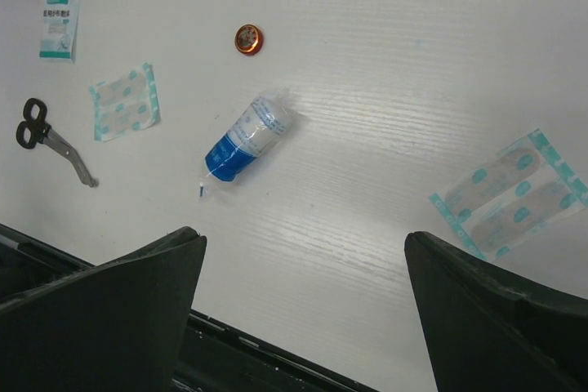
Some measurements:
> Which way is the gauze dressing packet located at <524, 191> from the fingertips, left or right, and how far? Reply in plain English.
15.6 centimeters to the right.
> Work out how far the gauze dressing packet located at <524, 191> is from the camera's viewpoint. Reply in plain English.
I'd estimate 25.0 centimeters.
